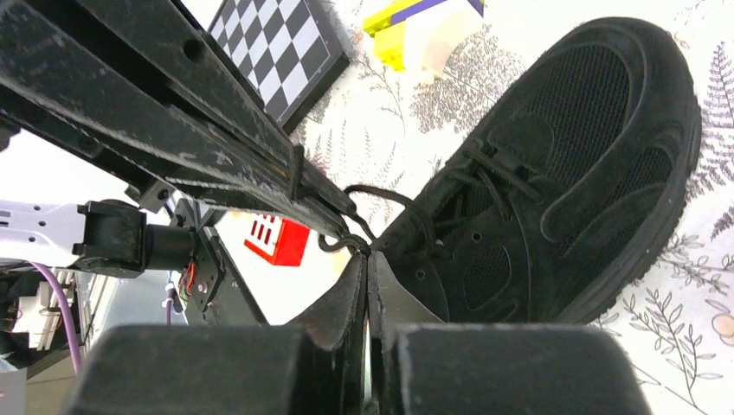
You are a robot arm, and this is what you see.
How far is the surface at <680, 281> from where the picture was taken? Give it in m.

~0.179 m

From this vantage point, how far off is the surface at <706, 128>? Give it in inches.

~7.1 in

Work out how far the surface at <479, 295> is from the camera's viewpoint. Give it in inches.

~6.6 in

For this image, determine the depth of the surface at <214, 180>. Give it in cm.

~15.3 cm

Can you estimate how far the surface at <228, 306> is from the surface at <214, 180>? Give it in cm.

~34.9 cm

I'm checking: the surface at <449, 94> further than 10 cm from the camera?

yes

